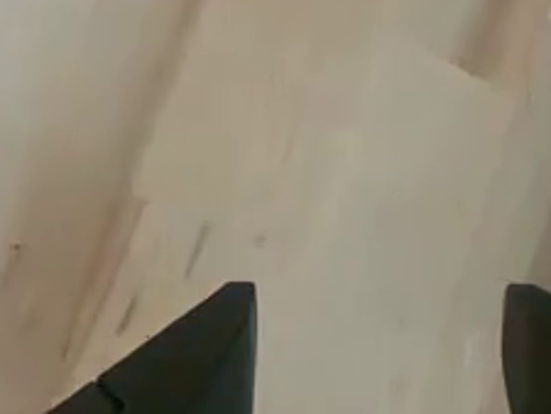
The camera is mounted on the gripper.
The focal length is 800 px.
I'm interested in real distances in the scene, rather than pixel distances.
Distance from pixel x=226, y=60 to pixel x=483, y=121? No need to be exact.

The 3D distance between pixel x=483, y=121 and pixel x=226, y=60 comes to 7 centimeters.

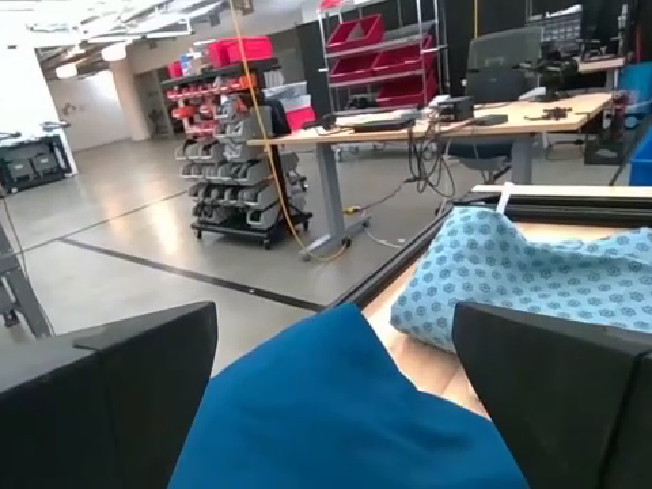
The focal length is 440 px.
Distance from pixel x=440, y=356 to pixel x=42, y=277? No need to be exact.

The 3D distance between pixel x=42, y=277 and pixel x=440, y=356 comes to 341 centimeters.

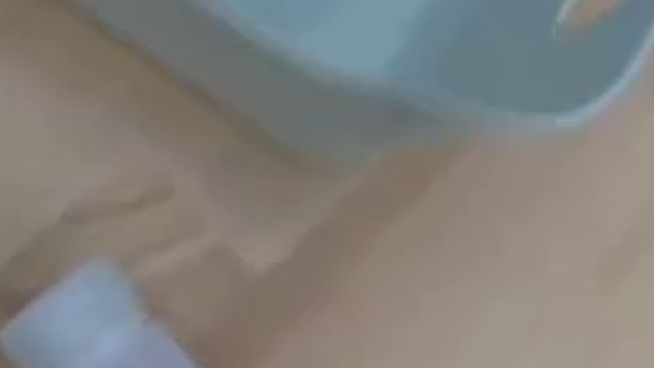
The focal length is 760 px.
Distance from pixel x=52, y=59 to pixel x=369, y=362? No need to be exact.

The 3D distance between pixel x=369, y=362 and pixel x=52, y=59 comes to 11 centimeters.

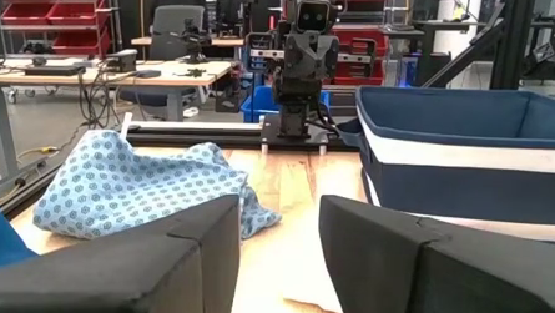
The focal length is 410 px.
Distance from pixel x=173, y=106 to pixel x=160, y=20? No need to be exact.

The 3D distance between pixel x=160, y=20 and pixel x=173, y=106 comes to 76 centimeters.

